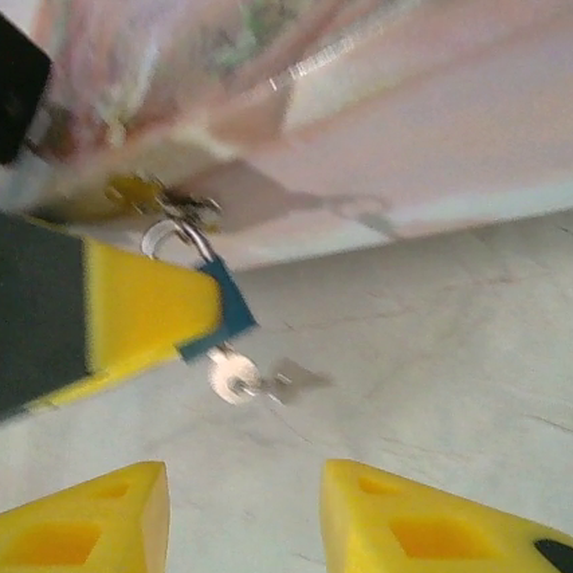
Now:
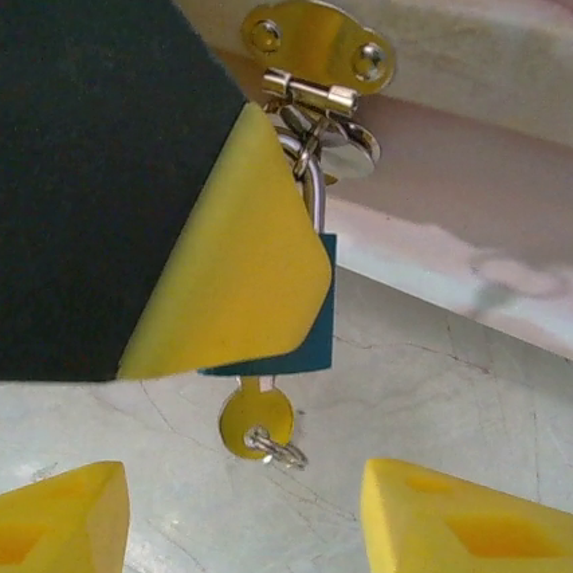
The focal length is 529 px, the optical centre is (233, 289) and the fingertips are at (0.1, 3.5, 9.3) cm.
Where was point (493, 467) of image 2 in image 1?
[553, 361]
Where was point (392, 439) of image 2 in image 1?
[458, 374]
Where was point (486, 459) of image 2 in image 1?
[544, 357]
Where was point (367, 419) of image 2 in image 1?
[432, 367]
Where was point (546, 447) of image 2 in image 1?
out of view
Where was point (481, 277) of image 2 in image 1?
[351, 218]
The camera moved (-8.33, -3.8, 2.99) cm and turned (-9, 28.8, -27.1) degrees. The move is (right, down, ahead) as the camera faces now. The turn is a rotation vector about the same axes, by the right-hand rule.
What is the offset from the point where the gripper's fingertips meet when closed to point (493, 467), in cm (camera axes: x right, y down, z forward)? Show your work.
Same point in image 1: (553, 361)
Lens distortion: small
With the camera's turn undone = (553, 361) rotated by (9, -28.8, 27.1) degrees = (222, 335)
Parallax in x = 222 - 493 = -271 px
Pixels from centre = 222 - 233 = -11 px
Depth = (focal length * move right - pixels from centre * move ahead) / parallax = (529 * (-8.33) - (-11) * 2.99) / (-271) = (-4406.57 - (-32.89)) / (-271) = -4373.68 / (-271) = 16.1 cm
Right of the camera = (x - centre x) * depth / focal length = (493 - 233) * 16.1 / 529 = 7.9 cm
Down from the camera = (y - centre y) * depth / focal length = (467 - 289) * 16.1 / 529 = 5.4 cm
From the fingertips = (right, down, depth) - fingertips = (7.9, 5.4, 16.1) - (0.1, 3.5, 9.3) = (7.8, 1.9, 6.8) cm
Between the fingers? no
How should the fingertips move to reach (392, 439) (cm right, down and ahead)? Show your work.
Same point in image 1: (458, 374)
Lens distortion: small
With the camera's turn undone = (458, 374) rotated by (9, -28.8, 27.1) degrees = (148, 314)
Parallax in x = 148 - 392 = -244 px
Pixels from centre = 148 - 233 = -85 px
Depth = (focal length * move right - pixels from centre * move ahead) / parallax = (529 * (-8.33) - (-85) * 2.99) / (-244) = (-4406.57 - (-254.15)) / (-244) = -4152.42 / (-244) = 17.0 cm
Right of the camera = (x - centre x) * depth / focal length = (392 - 233) * 17.0 / 529 = 5.1 cm
Down from the camera = (y - centre y) * depth / focal length = (439 - 289) * 17.0 / 529 = 4.8 cm
From the fingertips = (right, down, depth) - fingertips = (5.1, 4.8, 17.0) - (0.1, 3.5, 9.3) = (5.0, 1.3, 7.7) cm
Between the fingers? no
